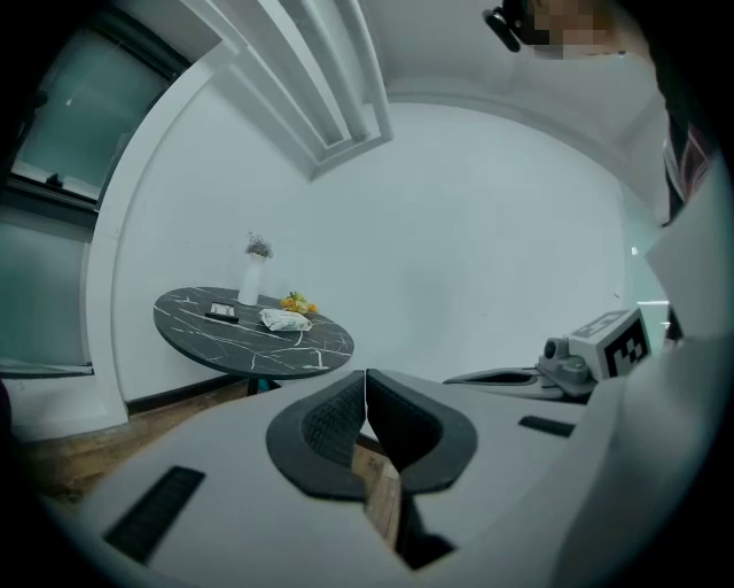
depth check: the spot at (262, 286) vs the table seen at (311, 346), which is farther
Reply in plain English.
Seen from the camera, of the spot at (262, 286) and the table seen at (311, 346) the further one is the spot at (262, 286).
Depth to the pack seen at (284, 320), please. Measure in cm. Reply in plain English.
The camera sees the pack seen at (284, 320) at a depth of 58.5 centimetres.
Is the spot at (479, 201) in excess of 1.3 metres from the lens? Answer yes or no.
no
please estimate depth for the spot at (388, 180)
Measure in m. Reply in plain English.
The depth of the spot at (388, 180) is 0.962 metres.
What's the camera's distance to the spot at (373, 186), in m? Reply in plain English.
The spot at (373, 186) appears at a camera distance of 0.992 metres.
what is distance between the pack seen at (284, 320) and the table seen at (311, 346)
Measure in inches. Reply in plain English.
A straight line from the pack seen at (284, 320) to the table seen at (311, 346) would be 5.4 inches long.
